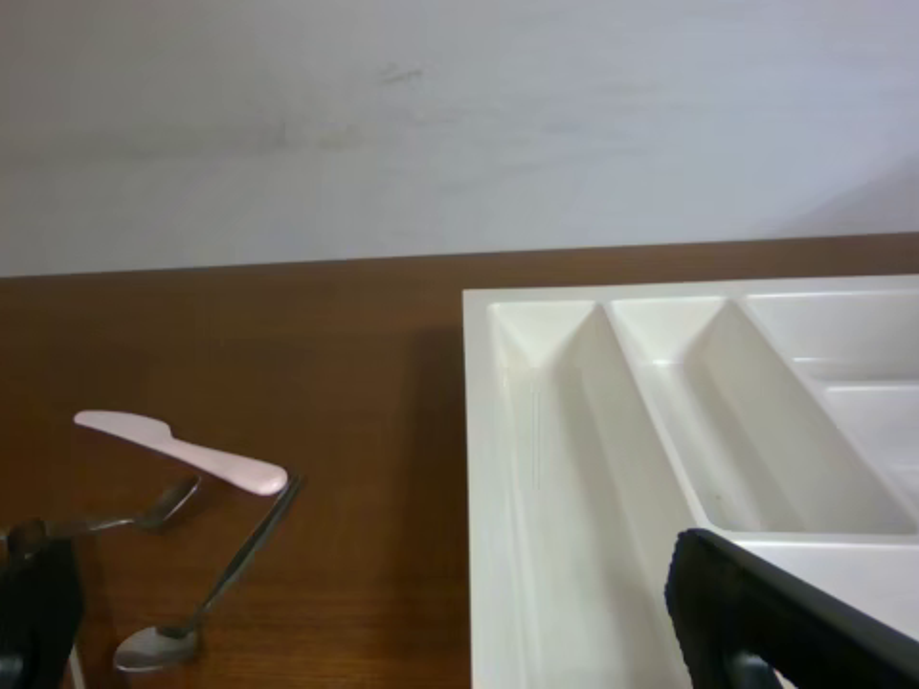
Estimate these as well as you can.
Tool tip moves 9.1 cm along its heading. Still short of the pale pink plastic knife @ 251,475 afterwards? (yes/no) yes
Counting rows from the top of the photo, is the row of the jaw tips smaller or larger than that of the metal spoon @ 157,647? smaller
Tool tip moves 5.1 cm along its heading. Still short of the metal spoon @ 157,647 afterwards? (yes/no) yes
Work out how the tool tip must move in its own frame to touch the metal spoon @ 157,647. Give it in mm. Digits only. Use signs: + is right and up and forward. [-95, -163, 111]
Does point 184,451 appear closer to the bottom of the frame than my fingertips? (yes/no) no
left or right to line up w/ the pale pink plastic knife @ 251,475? left
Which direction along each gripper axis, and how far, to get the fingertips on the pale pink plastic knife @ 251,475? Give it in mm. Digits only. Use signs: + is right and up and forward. [-74, -154, 220]
